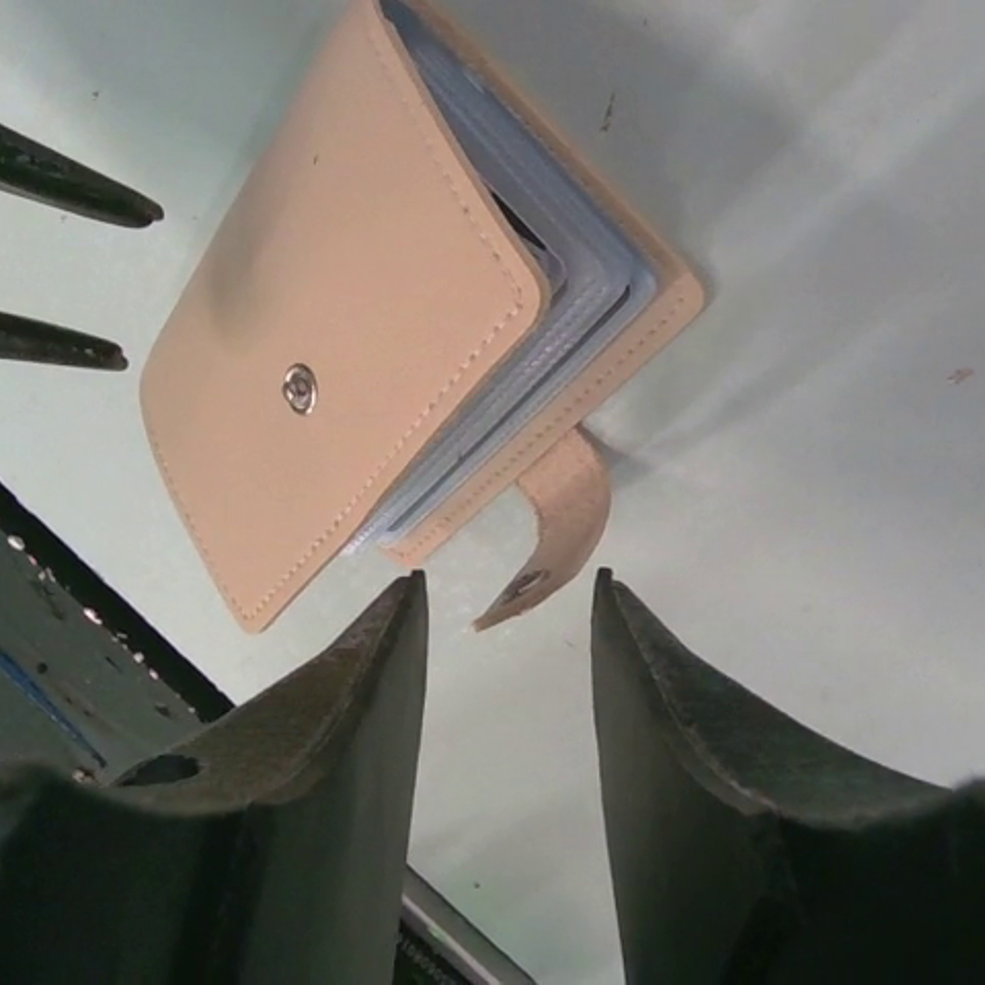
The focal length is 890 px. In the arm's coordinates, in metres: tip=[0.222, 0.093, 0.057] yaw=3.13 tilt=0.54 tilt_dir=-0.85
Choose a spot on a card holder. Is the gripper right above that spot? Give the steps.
Card holder: pixel (434, 296)
Going straight down, the gripper lands at: (588, 477)
Error right in the picture ~ -0.013 m
Error up in the picture ~ 0.049 m
Picture right, in the arm's axes = (cos(yaw), sin(yaw)) = (cos(3.13), sin(3.13)) = (-1.000, 0.012)
Picture up, in the arm's axes = (-sin(yaw), cos(yaw)) = (-0.012, -1.000)
Move = error right * picture right + error up * picture up = -0.013 * (-1.000, 0.012) + 0.049 * (-0.012, -1.000) = (0.012, -0.049) m
Target = tip + move = (0.222, 0.093) + (0.012, -0.049) = (0.234, 0.044) m
Distance to move = sqrt(0.012**2 + (-0.049)**2) = 0.050 m
Lined up (within 0.02 m)? 0.050 >= 0.02, so no
